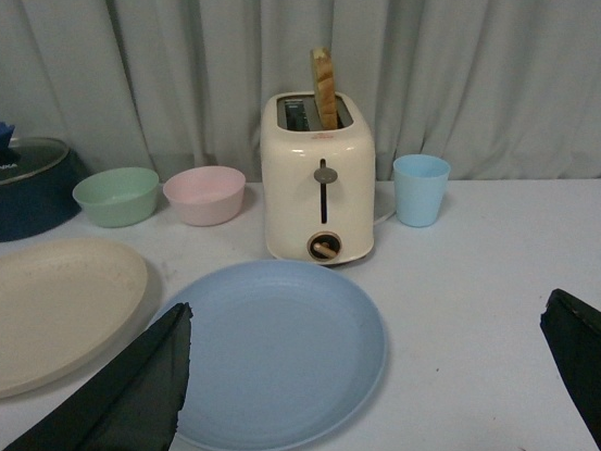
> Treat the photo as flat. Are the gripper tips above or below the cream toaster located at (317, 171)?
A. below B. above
A. below
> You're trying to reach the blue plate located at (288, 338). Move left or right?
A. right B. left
B. left
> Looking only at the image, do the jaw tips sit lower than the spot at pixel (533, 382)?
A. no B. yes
A. no
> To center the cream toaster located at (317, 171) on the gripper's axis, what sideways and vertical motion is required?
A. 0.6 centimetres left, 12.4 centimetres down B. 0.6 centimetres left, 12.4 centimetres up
A. 0.6 centimetres left, 12.4 centimetres down
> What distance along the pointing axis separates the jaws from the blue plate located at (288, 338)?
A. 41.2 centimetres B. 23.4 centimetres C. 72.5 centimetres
B. 23.4 centimetres
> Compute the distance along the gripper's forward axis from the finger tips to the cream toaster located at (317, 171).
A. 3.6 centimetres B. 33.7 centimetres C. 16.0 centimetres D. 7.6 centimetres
B. 33.7 centimetres
